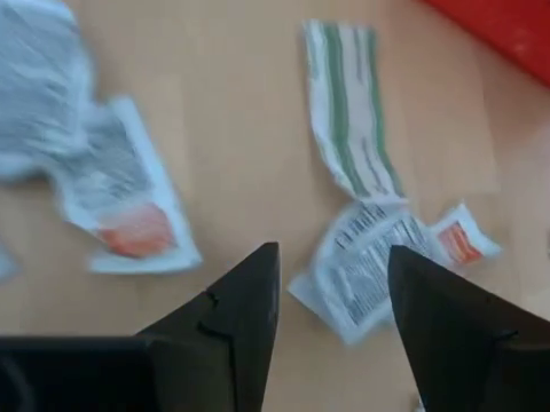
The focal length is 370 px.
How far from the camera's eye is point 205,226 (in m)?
0.13

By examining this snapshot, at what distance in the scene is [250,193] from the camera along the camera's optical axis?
0.14 m

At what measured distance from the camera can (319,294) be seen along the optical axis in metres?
0.14

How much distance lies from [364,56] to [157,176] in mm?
103

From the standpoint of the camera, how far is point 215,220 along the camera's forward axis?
13.5 centimetres

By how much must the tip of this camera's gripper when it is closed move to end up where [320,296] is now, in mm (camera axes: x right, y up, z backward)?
(-1, -15, -29)

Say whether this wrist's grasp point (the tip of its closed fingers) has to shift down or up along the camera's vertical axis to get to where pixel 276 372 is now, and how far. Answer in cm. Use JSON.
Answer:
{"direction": "down", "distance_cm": 3.8}

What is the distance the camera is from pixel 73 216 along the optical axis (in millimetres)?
119

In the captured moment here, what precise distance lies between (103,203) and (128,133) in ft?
0.08

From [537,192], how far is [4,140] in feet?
0.72

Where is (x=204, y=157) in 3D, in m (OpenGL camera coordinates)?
(-0.026, 0.018, -0.139)

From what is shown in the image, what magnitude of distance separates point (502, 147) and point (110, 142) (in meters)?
0.17

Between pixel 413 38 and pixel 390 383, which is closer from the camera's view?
pixel 390 383

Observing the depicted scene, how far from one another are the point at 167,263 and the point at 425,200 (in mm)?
108

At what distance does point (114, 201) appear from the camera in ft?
0.41

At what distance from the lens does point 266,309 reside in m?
0.08

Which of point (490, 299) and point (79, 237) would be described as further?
point (79, 237)

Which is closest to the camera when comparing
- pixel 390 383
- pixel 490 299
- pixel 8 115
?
pixel 490 299

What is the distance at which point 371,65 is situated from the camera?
6.43 inches

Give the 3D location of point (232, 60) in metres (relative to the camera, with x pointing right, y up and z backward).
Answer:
(-0.017, 0.058, -0.150)

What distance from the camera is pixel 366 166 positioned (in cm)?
15.3

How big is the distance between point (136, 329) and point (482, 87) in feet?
0.61

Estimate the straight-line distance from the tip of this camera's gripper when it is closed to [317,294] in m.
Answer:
0.03

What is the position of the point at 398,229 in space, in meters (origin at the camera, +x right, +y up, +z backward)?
(0.051, -0.010, -0.151)

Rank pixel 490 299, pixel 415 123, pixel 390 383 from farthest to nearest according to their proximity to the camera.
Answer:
pixel 415 123
pixel 390 383
pixel 490 299

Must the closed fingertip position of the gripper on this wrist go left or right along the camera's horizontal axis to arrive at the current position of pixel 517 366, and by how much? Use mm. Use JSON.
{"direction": "right", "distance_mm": 17}
